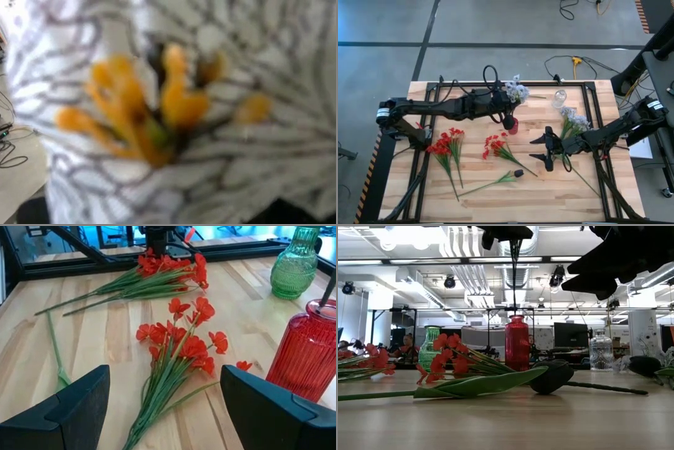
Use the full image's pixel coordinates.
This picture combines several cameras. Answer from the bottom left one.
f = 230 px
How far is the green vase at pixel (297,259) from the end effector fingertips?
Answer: It's 41.1 cm.
